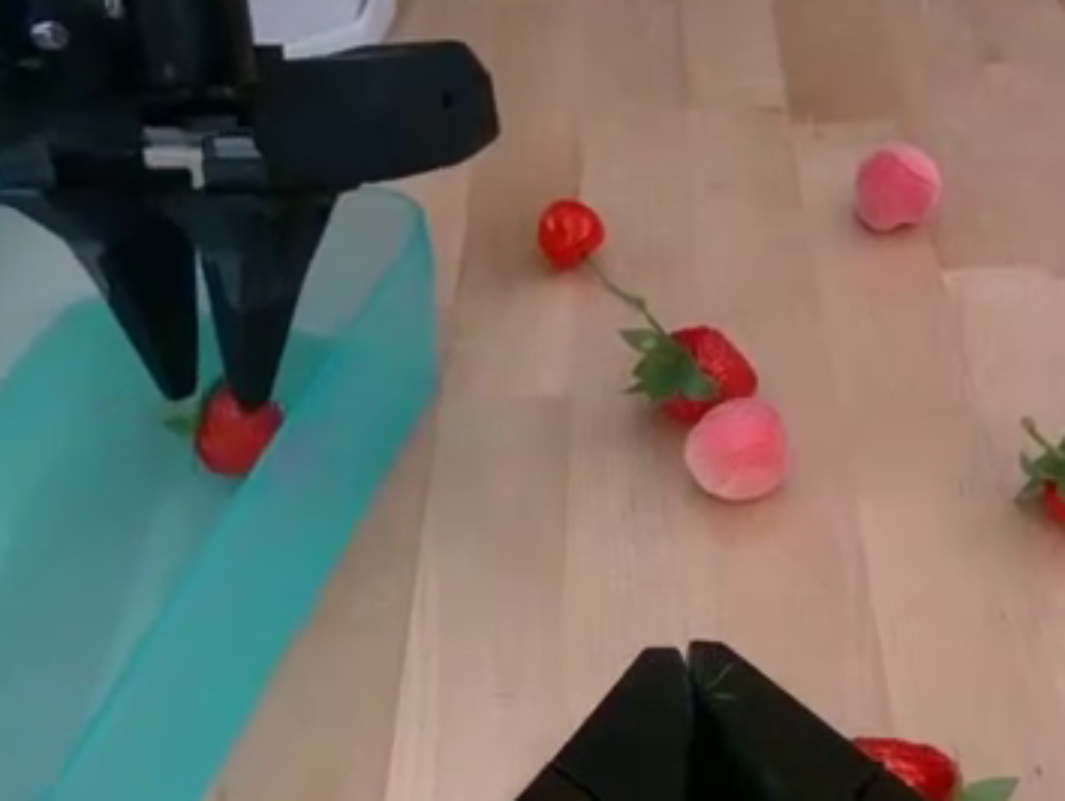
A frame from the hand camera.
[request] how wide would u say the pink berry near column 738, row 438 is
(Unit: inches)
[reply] approximately 1.3 in
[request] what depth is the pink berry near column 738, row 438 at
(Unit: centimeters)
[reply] approximately 30.3 cm
